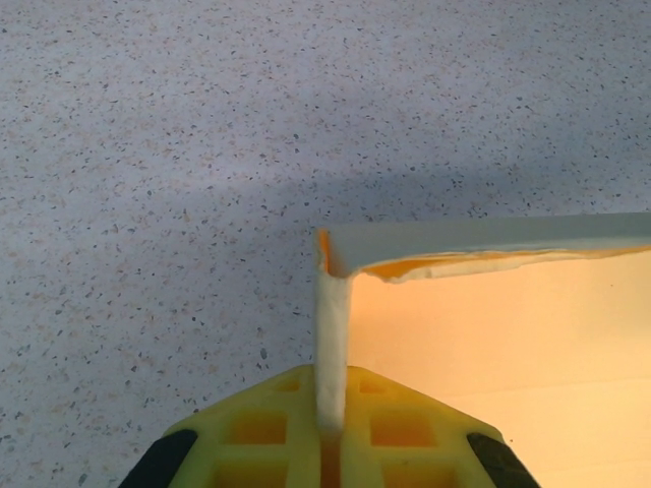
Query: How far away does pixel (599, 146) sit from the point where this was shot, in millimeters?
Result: 277 millimeters
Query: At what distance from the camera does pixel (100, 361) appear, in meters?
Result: 0.197 meters
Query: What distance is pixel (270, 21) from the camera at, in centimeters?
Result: 31.1 centimeters
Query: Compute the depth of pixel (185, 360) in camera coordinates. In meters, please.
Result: 0.199 meters
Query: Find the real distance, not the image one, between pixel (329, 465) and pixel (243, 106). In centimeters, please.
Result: 25.2 centimeters
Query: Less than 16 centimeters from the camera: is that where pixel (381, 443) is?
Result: Yes
